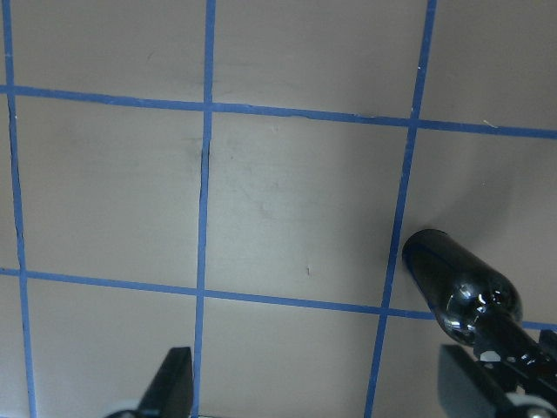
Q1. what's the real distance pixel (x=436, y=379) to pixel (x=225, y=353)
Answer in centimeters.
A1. Roughly 28.4 centimeters.

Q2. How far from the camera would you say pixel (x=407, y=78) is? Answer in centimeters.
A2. Roughly 45.4 centimeters.

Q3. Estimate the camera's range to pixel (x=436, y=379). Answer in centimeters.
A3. Roughly 53.7 centimeters.

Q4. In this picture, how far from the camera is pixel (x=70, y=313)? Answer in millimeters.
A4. Roughly 547 millimeters.

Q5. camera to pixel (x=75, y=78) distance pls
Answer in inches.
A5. Roughly 18.7 inches.

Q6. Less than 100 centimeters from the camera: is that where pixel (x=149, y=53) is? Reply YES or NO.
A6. YES.

